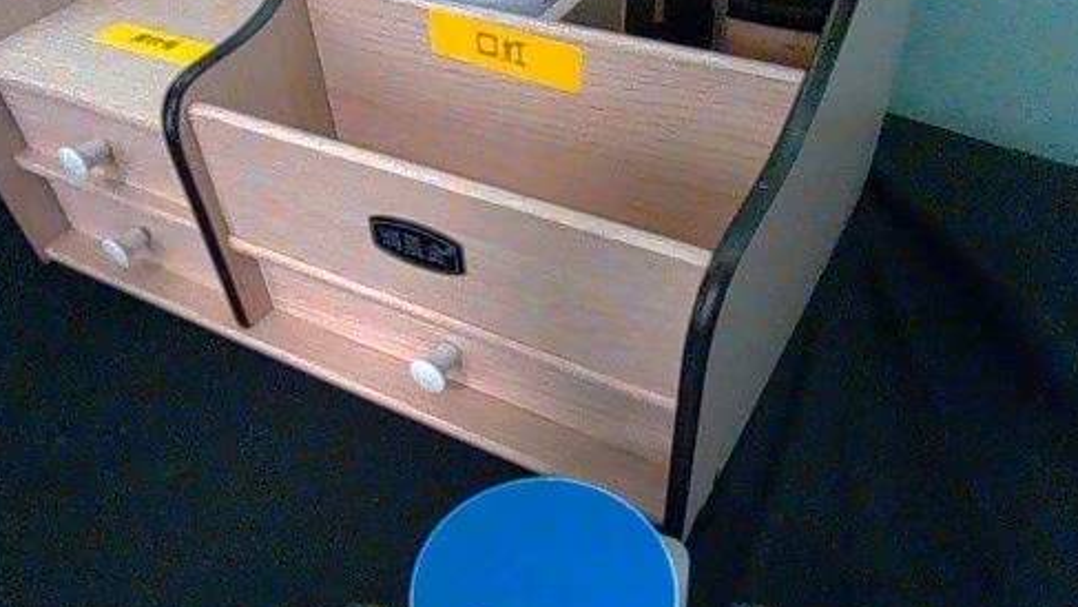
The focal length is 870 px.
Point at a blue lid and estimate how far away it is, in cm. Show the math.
Location: (561, 554)
Opposite edges: (412, 599), (676, 599)
Size in pixels = 676 - 412 = 264 px
Physical size ~ 4.8 cm
Distance from the camera = focal length * physical size / size in pixels = 870 * 4.8 / 264 = 15.8 cm
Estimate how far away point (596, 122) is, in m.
0.248
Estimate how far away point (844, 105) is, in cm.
23.3
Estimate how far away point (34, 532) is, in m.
0.261
